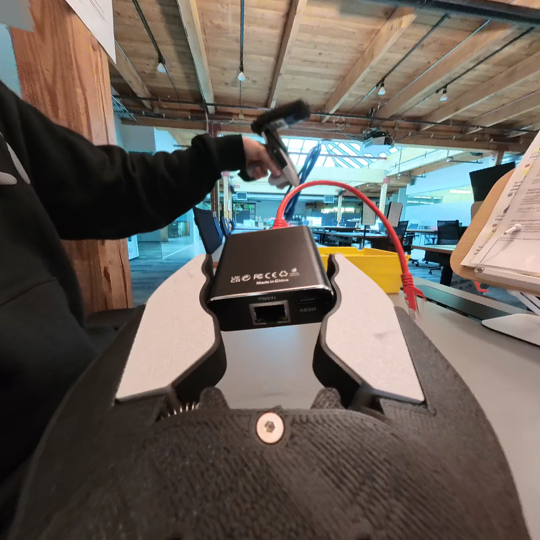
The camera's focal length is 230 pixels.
I want to know how far point <478, 49> is from the camera. Use meters.
2.983 m
Tell me how far into the scene point <132, 31> sits, measured from the camera. Use meters.
3.127 m
Between point <162, 158> and point <535, 522>, what's closest to the camera?
point <535, 522>
What's the range from the camera to point <466, 330>? Use meters.
0.393 m
Checking: how far is point <236, 391> from my camera right now? Use meters.
0.237 m
How much is the distance from point <236, 391> to point <535, 522>? Use meters.
0.222 m
